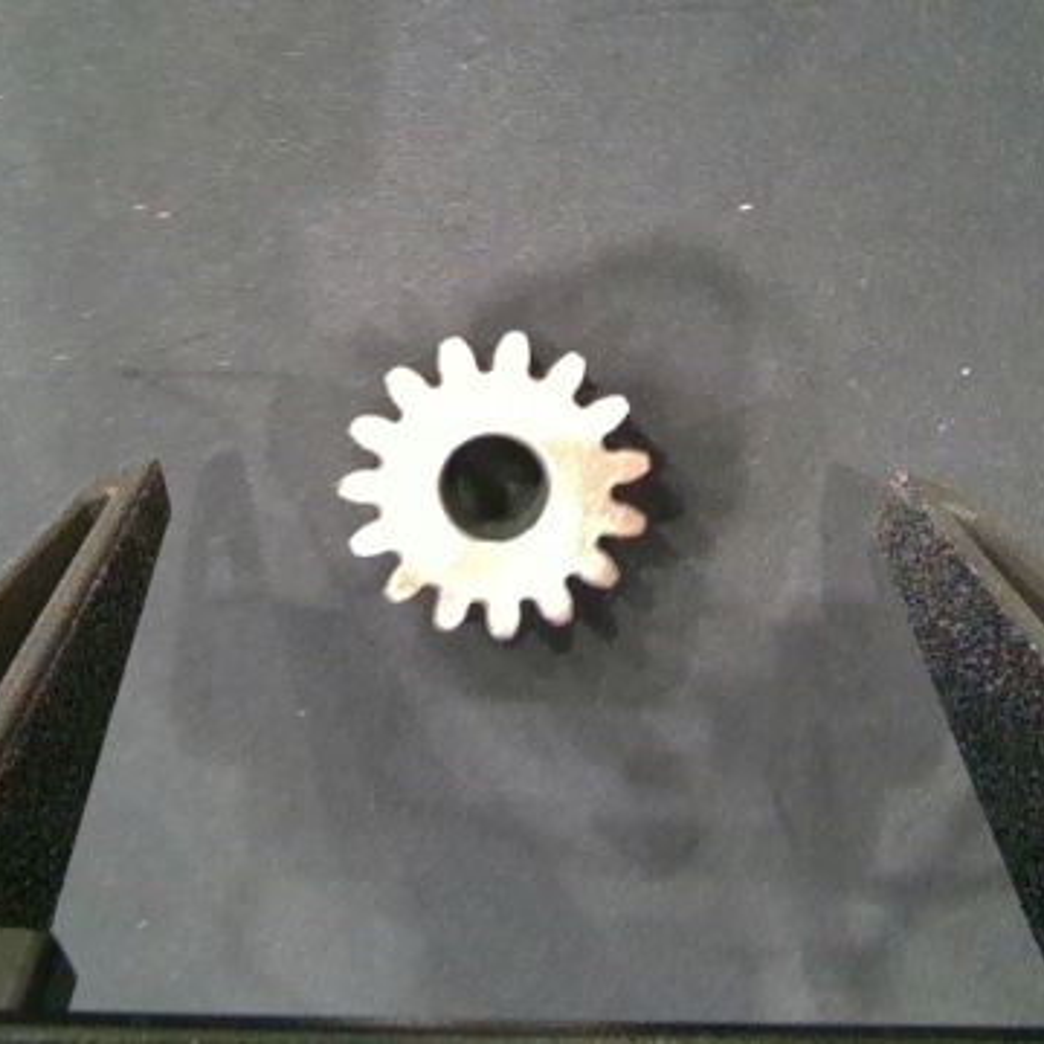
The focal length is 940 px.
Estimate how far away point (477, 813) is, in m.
0.16
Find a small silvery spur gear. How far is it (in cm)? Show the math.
Location: (497, 474)
Opposite edges: (361, 418), (597, 536)
Apparent size = sqrt((597 - 361)**2 + (536 - 418)**2) = 264 px
Physical size ~ 3.6 cm
Depth = focal length * physical size / apparent size = 940 * 3.6 / 264 = 12.8 cm
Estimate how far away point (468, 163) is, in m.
0.14
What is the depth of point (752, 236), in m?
0.14
